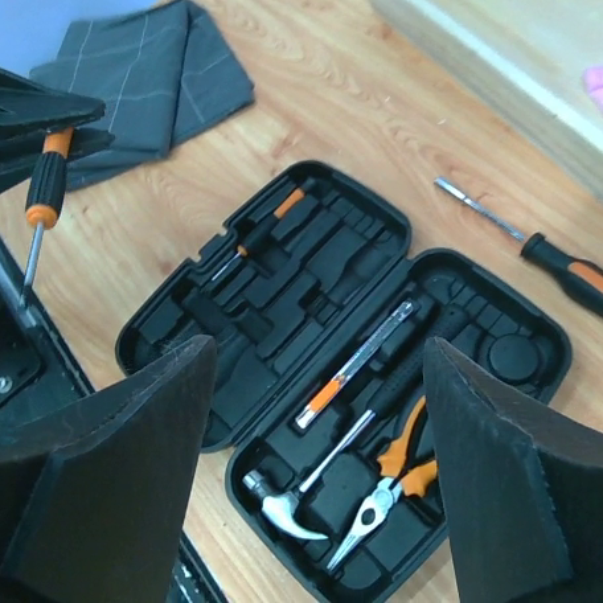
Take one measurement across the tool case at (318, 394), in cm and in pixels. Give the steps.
Actual size ≈ 24.8 cm
Endpoints: (226, 491), (455, 253)
Size in pixels = √((455 - 226)² + (491 - 253)²) = 330 px
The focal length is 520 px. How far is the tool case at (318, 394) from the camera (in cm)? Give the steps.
Depth = focal length × actual size / size in pixels = 520 × 24.8 / 330 = 39.1 cm
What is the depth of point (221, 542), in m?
0.382
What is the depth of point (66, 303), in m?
0.497
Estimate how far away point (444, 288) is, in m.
0.424
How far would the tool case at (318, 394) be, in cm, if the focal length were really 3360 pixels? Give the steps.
Depth = focal length × actual size / size in pixels = 3360 × 24.8 / 330 = 252.5 cm
